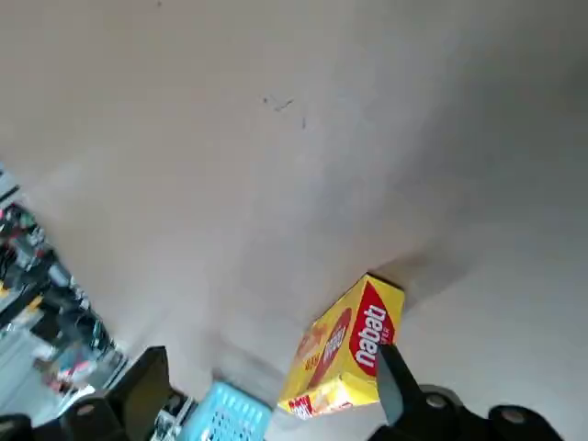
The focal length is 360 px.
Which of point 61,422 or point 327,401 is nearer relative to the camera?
point 61,422

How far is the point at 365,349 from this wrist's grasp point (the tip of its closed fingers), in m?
0.126

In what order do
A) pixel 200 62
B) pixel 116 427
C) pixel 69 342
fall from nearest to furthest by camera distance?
pixel 116 427
pixel 200 62
pixel 69 342

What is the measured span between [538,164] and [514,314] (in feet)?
0.442

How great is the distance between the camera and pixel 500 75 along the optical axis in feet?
0.511

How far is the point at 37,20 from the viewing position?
0.849 feet

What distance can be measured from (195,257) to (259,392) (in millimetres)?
519

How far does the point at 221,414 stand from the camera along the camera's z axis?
828mm

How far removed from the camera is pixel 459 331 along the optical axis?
0.305m

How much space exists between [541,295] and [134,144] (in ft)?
1.121

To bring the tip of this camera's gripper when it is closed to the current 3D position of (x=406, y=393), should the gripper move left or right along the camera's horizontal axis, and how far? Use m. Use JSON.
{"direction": "right", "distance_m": 0.041}

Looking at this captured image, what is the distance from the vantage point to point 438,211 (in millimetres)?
224

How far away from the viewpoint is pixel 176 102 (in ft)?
0.843

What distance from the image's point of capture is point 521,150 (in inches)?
6.88

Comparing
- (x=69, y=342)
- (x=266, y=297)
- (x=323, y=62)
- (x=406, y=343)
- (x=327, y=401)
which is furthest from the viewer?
(x=69, y=342)

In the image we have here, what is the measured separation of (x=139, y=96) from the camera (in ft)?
0.886

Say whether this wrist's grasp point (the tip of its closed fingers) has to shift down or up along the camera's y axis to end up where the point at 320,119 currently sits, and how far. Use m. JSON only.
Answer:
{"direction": "up", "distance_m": 0.116}

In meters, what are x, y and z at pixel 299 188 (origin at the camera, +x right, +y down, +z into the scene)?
(0.004, -0.025, 0.265)

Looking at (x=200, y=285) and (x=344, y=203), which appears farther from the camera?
(x=200, y=285)

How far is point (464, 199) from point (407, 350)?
0.714 ft

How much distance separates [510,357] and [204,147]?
310 mm

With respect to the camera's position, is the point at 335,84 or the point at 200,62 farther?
the point at 200,62

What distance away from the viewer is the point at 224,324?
0.571 meters

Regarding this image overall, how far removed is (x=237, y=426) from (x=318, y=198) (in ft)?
2.479

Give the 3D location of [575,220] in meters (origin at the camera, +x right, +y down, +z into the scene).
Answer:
(0.150, -0.001, 0.188)

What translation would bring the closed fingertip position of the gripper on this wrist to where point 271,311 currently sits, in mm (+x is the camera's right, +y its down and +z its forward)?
(-22, 59, 297)

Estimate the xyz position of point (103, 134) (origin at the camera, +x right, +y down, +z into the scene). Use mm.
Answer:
(-179, -82, 329)
